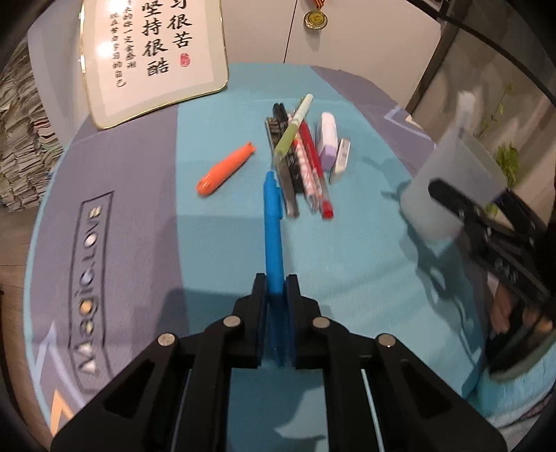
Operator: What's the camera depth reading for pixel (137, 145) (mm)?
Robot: 176 millimetres
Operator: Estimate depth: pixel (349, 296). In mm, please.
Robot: 135 millimetres
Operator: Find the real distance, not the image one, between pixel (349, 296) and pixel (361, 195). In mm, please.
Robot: 96 millimetres
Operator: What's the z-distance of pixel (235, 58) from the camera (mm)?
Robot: 442 millimetres
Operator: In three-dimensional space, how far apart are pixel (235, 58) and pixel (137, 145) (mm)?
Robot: 464 millimetres
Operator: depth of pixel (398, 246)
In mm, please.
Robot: 164 millimetres
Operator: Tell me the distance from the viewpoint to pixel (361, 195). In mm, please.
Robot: 186 millimetres
